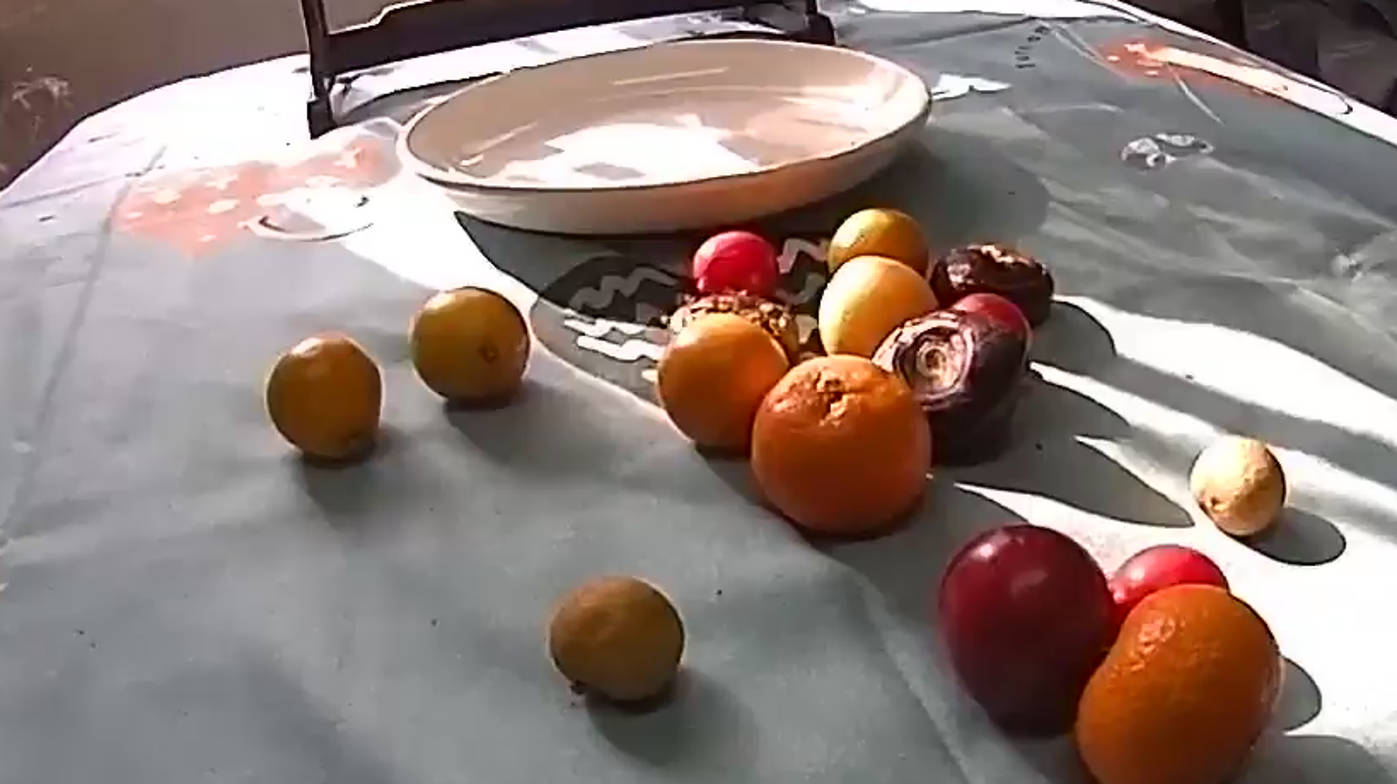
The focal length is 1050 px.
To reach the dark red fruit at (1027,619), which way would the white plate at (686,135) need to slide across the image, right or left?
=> right
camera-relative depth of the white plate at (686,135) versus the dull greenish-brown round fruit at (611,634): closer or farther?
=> farther
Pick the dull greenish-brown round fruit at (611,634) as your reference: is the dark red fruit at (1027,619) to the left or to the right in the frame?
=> right
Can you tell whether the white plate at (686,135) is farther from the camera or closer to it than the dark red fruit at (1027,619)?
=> farther
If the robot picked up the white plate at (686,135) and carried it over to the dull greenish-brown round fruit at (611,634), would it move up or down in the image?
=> down
